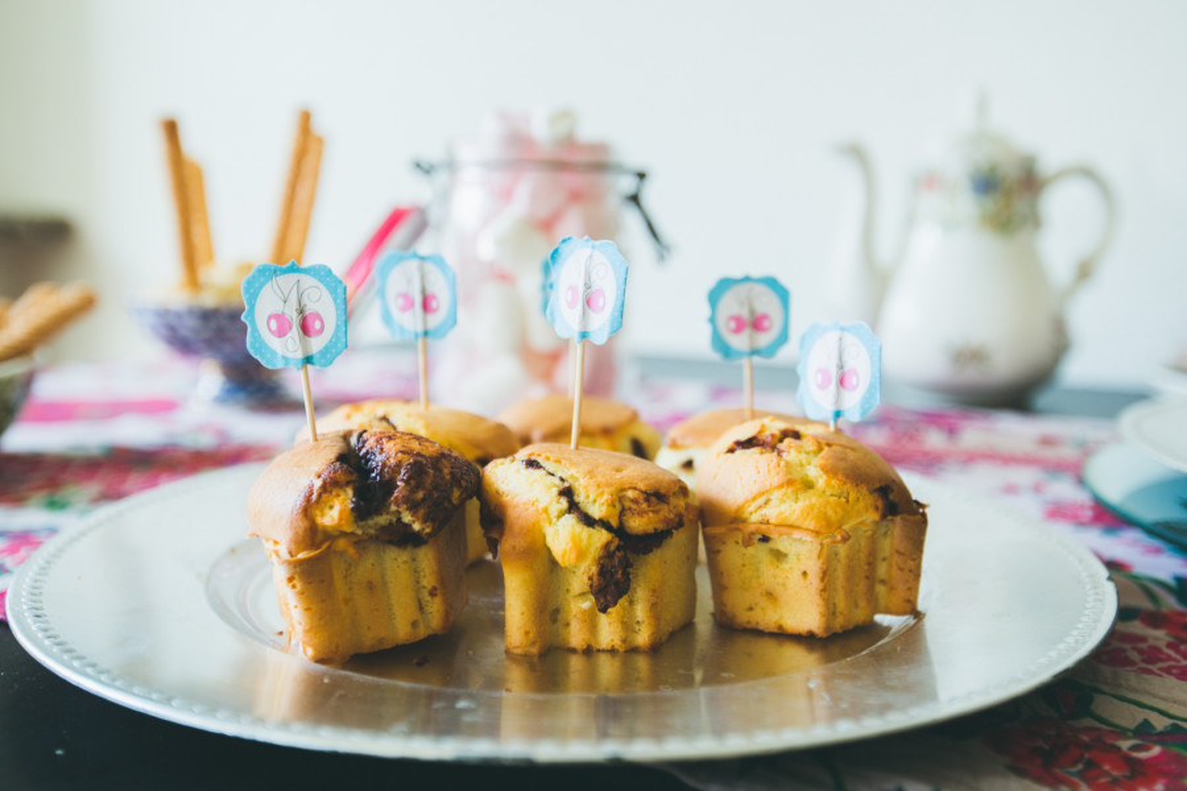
### Please estimate the real-world length of the marshmallow in jar at pixel column 513, row 248, taking its longest visible dimension.
1) 15.1 centimeters
2) 9.3 centimeters
3) 24.4 centimeters
4) 39.4 centimeters
1

### Measure the width of the golden brown muffin at pixel column 364, row 539 from the image.
1) 7.1 centimeters
2) 3.0 centimeters
3) 10.9 centimeters
4) 4.6 centimeters
1

### Find the true width of the cupcake topper at pixel column 584, row 299.
1) 8.0 centimeters
2) 2.7 centimeters
3) 5.5 centimeters
4) 3.8 centimeters
2

